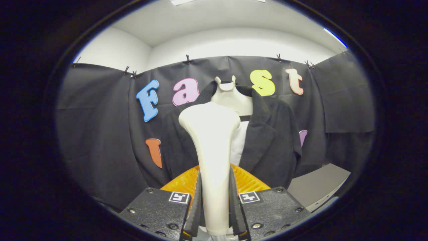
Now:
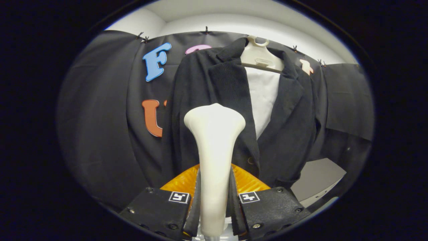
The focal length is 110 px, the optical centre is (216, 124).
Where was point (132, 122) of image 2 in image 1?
[140, 157]
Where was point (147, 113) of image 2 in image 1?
[152, 150]
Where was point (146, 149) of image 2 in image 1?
[157, 180]
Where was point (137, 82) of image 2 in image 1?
[137, 122]
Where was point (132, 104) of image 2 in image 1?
[136, 142]
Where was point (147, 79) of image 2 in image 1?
[145, 120]
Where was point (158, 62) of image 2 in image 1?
[151, 102]
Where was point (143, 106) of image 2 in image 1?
[147, 144]
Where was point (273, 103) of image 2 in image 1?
[240, 154]
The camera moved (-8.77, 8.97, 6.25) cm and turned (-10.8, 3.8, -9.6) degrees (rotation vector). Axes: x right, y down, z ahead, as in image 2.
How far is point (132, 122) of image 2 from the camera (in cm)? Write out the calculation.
In image 1: (140, 157)
Lens distortion: too large to triangulate
Depth by eye ≈ 62.0 cm
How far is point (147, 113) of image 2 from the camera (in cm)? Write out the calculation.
In image 1: (152, 150)
Lens distortion: too large to triangulate
Depth by eye ≈ 63.9 cm
